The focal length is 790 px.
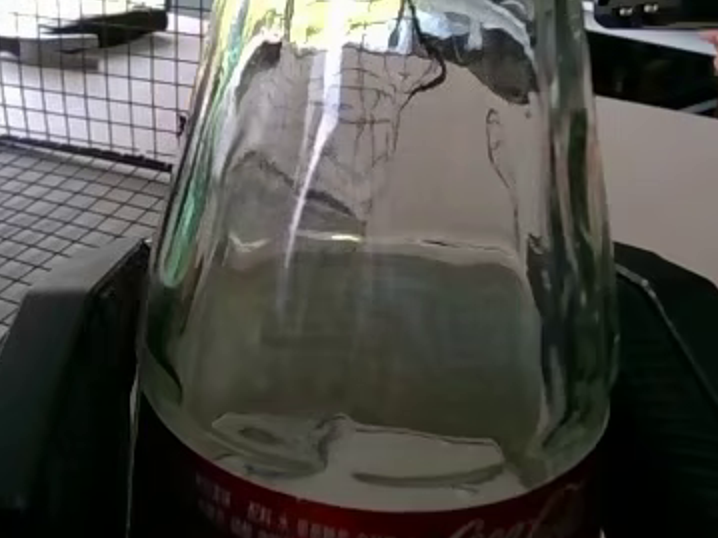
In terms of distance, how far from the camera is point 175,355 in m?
0.07

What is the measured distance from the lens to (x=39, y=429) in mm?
60

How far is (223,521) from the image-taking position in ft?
0.22

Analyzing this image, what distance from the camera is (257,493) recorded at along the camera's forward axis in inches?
2.56

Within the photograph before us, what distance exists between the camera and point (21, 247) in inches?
11.88

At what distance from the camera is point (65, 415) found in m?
0.06

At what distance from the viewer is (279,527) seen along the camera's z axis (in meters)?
0.07

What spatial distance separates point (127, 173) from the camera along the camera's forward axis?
380mm
